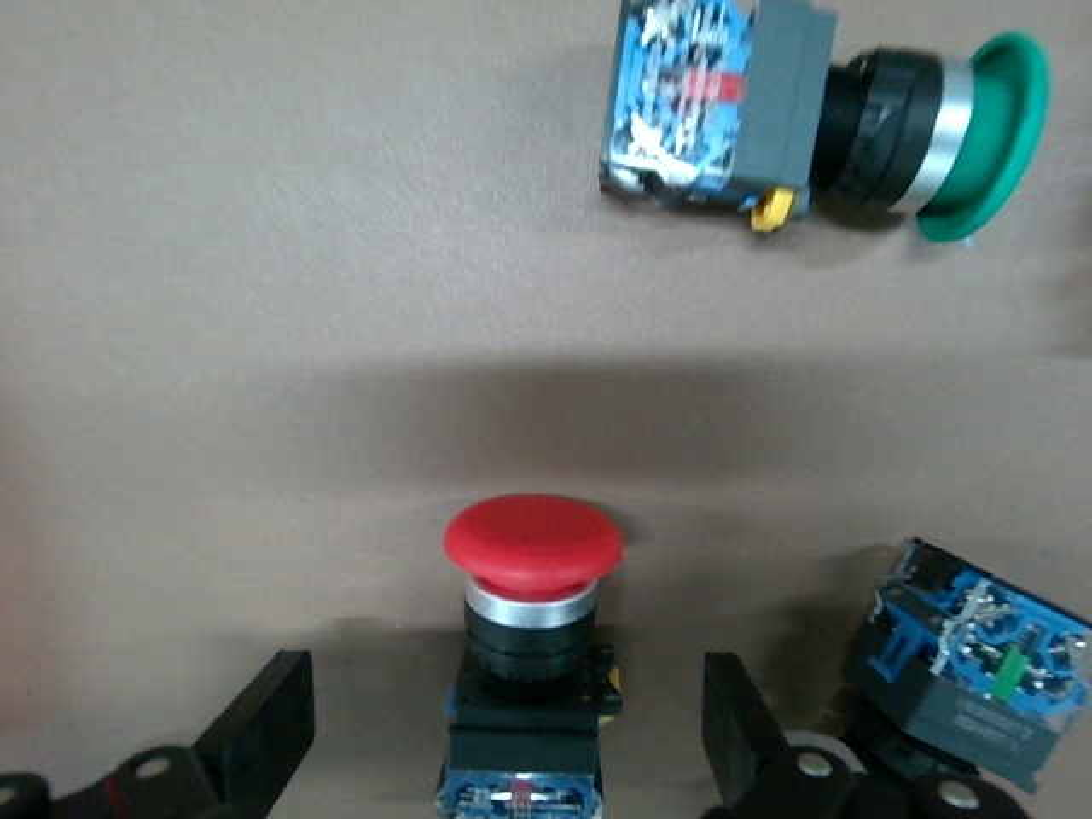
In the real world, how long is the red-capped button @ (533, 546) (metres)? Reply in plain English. In real life, the red-capped button @ (533, 546) is about 0.039 m long.
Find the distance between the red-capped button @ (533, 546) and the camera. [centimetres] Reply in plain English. From where the picture was taken, the red-capped button @ (533, 546) is about 14.3 cm away.
